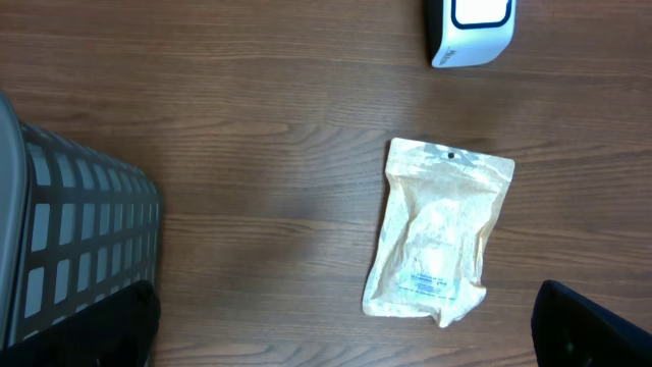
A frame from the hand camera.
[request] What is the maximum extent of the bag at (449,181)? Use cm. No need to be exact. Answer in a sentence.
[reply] Judging from the image, the bag at (449,181) is about 22 centimetres long.
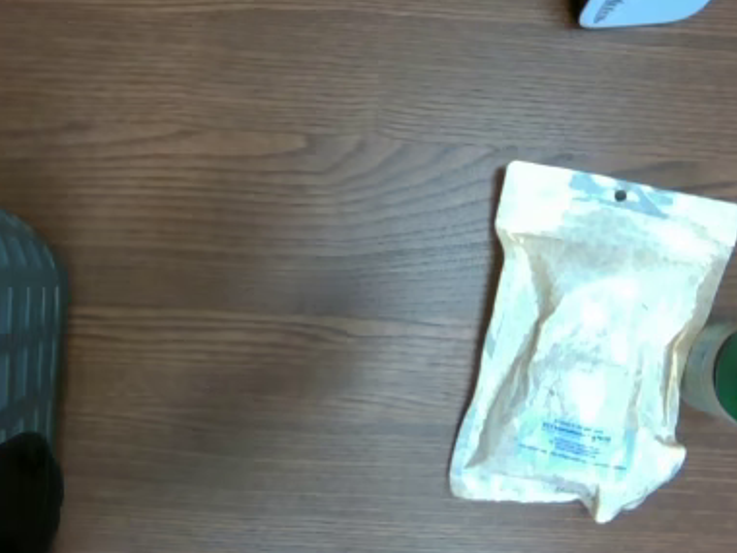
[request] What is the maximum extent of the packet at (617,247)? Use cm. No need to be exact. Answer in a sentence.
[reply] Judging from the image, the packet at (617,247) is about 22 centimetres long.
